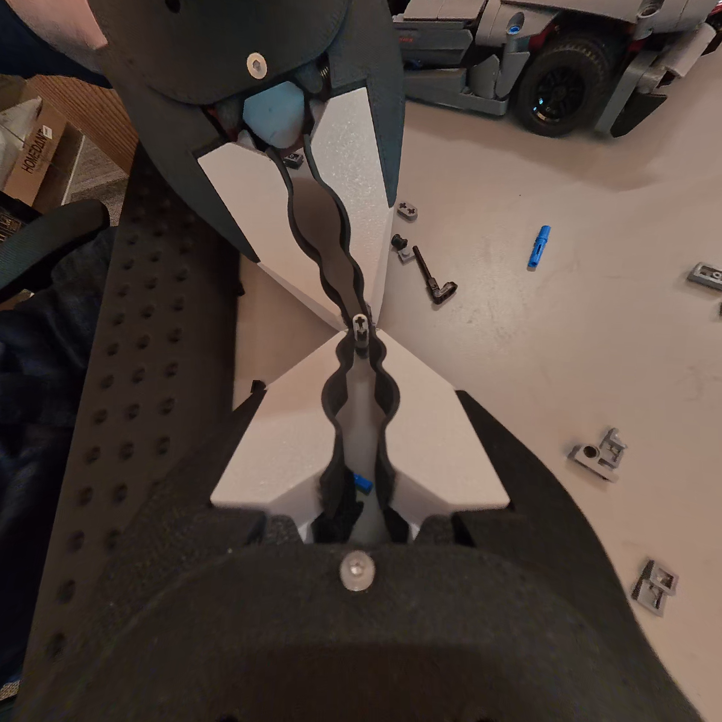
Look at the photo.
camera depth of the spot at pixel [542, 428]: 14.1 centimetres
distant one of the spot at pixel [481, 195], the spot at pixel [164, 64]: The spot at pixel [481, 195]
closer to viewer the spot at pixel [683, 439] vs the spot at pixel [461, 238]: The spot at pixel [683, 439]
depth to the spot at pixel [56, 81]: 44.2 centimetres
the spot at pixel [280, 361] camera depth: 18.5 centimetres
